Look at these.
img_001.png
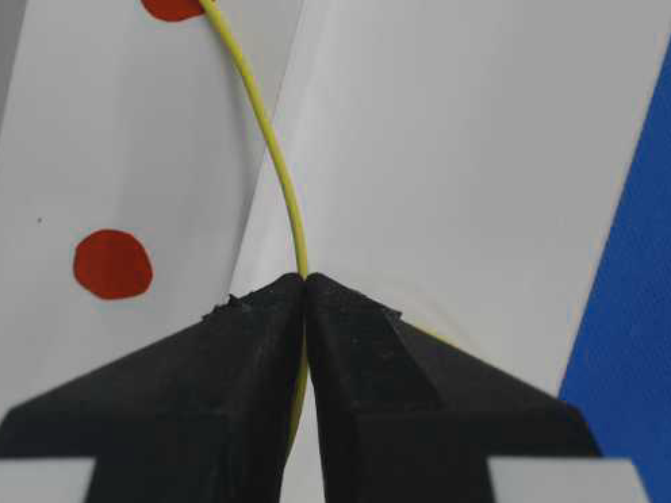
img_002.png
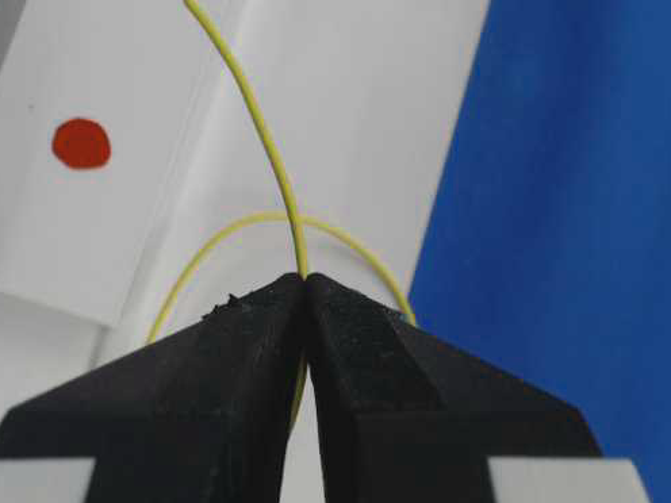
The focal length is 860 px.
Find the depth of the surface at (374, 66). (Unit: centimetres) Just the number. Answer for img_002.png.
30.8
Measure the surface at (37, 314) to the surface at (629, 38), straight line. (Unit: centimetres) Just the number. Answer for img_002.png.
23.9
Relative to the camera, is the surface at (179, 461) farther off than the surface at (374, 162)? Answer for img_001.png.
No.
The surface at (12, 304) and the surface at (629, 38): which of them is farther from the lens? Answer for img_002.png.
surface at (629, 38)
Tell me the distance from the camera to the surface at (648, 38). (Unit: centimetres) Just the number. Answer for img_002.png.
33.6
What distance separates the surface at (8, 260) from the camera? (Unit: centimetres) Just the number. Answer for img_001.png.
18.1
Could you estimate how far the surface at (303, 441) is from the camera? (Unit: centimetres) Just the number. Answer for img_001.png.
22.4
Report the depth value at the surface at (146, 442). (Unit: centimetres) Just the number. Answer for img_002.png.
7.0
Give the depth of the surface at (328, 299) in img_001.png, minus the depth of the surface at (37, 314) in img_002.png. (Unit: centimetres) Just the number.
-12.8
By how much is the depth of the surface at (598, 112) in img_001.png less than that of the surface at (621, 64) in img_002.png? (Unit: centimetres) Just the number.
11.3
